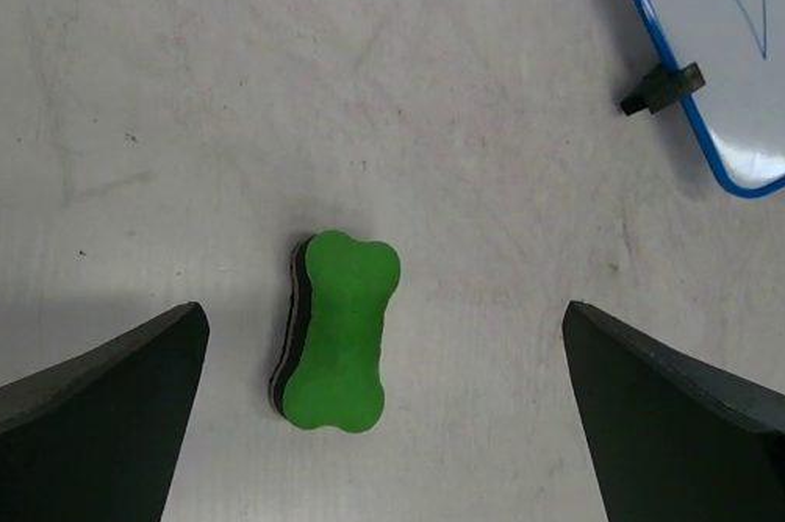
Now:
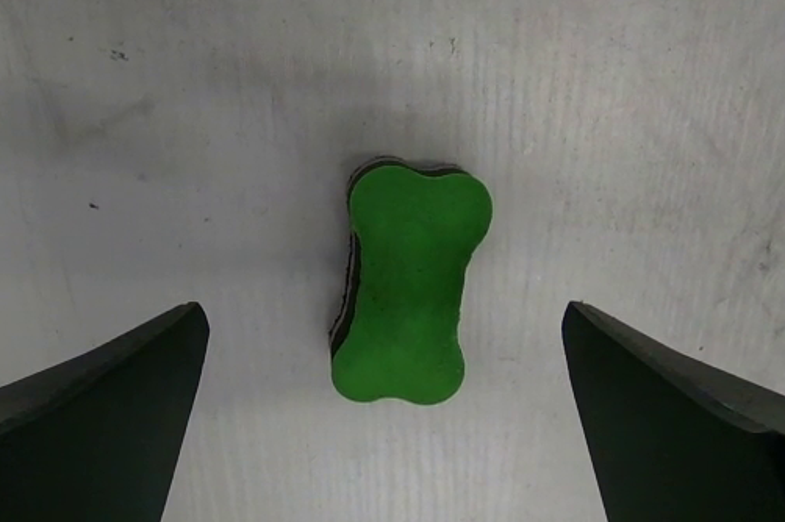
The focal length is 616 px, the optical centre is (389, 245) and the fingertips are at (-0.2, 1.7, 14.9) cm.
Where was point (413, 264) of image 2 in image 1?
[349, 306]
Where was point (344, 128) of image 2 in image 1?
[291, 213]
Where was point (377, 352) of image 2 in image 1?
[320, 382]
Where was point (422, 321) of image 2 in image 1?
[354, 355]
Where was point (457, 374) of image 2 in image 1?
[379, 405]
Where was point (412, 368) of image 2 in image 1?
[345, 398]
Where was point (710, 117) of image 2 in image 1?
[516, 231]
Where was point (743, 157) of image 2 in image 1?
[538, 259]
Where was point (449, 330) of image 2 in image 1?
[373, 365]
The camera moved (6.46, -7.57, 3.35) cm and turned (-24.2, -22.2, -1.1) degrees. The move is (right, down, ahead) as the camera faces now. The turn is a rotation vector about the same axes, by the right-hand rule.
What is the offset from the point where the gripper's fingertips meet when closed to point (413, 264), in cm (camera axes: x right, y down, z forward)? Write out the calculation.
Same point in image 1: (349, 306)
Lens distortion: small
With the camera's turn undone = (349, 306) rotated by (24.2, 22.2, 1.1) degrees = (605, 32)
Parallax in y = 32 - 264 = -232 px
Pixels from centre = 32 - 245 = -213 px
Depth = (focal length · move down - pixels from centre · move ahead) / parallax = (616 · (-7.57) - (-213) · 3.35) / (-232) = (-4663.12 - (-713.55)) / (-232) = -3949.57 / (-232) = 17.0 cm
Right of the camera = (x - centre x) · depth / focal length = (413 - 389) · 17.0 / 616 = 0.7 cm
Down from the camera = (y - centre y) · depth / focal length = (264 - 245) · 17.0 / 616 = 0.5 cm
Offset = (right, down, depth) - fingertips = (0.7, 0.5, 17.0) - (-0.2, 1.7, 14.9) = (0.9, -1.2, 2.1) cm
Would closing now pinch that exact spot? no
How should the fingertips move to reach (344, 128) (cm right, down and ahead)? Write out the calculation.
Same point in image 1: (291, 213)
Lens distortion: small
With the camera's turn undone = (291, 213) rotated by (24.2, 22.2, 1.1) degrees = (543, -77)
Parallax in y = -77 - 128 = -205 px
Pixels from centre = -77 - 245 = -322 px
Depth = (focal length · move down - pixels from centre · move ahead) / parallax = (616 · (-7.57) - (-322) · 3.35) / (-205) = (-4663.12 - (-1078.7)) / (-205) = -3584.42 / (-205) = 17.5 cm
Right of the camera = (x - centre x) · depth / focal length = (344 - 389) · 17.5 / 616 = -1.3 cm
Down from the camera = (y - centre y) · depth / focal length = (128 - 245) · 17.5 / 616 = -3.3 cm
Offset = (right, down, depth) - fingertips = (-1.3, -3.3, 17.5) - (-0.2, 1.7, 14.9) = (-1.1, -5.0, 2.6) cm
Would closing now pinch that exact spot? no
